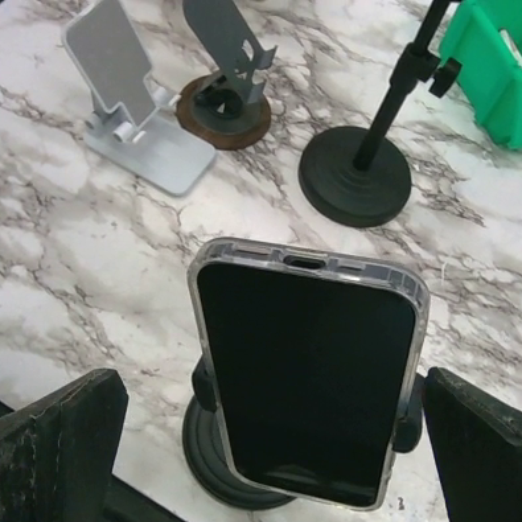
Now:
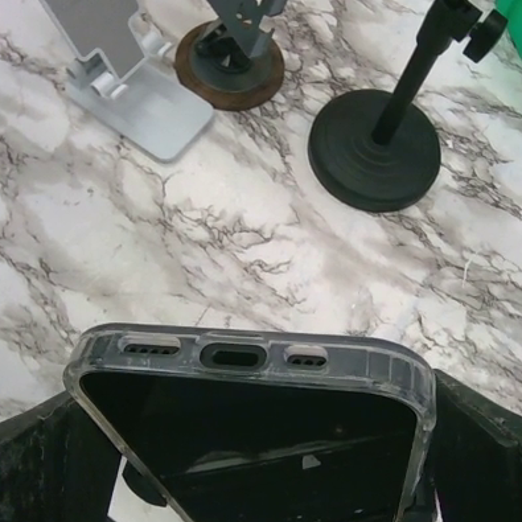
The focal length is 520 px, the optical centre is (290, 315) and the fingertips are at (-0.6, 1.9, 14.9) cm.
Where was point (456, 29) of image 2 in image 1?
[422, 73]
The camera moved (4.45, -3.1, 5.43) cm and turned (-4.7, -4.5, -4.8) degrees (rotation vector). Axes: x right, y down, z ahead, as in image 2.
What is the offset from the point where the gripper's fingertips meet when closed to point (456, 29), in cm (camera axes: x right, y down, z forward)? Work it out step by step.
Same point in image 1: (422, 73)
Lens distortion: small
With the camera's turn undone = (422, 73) rotated by (4.7, 4.5, 4.8) degrees = (496, 27)
Disparity in x = 496 − 456 = 40 px
Pixels from centre = 496 − 290 = 206 px
Depth = (focal length × move right − pixels from centre × move ahead) ÷ disparity = (520 × 4.45 − 206 × 5.43) ÷ 40 = (2314 − 1118.58) ÷ 40 = 1195.42 ÷ 40 = 29.9 cm
Right of the camera ≈ 9.6 cm
Down from the camera ≈ -16.7 cm
From the fingertips = (right, down, depth) − fingertips = (9.6, -16.7, 29.9) − (-0.6, 1.9, 14.9) = (10.2, -18.6, 15.0) cm
Is that point where the fingertips would close? no
